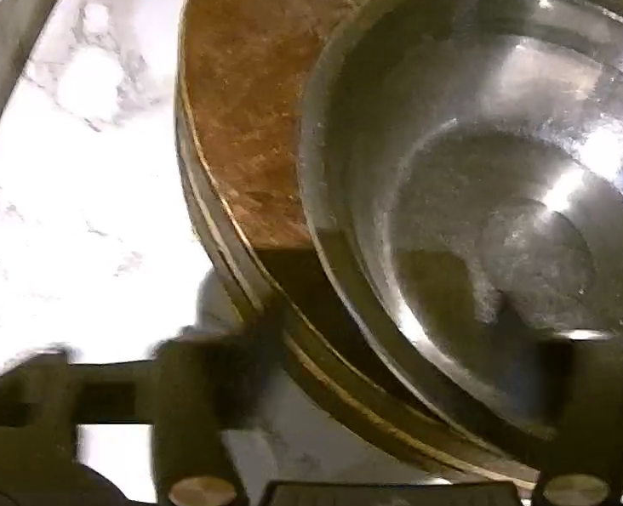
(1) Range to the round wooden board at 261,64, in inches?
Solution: 9
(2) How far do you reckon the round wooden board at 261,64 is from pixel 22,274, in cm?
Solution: 13
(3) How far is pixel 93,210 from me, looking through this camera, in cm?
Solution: 27
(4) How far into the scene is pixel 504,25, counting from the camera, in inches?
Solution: 8
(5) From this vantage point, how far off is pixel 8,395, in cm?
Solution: 8
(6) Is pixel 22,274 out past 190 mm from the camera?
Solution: Yes
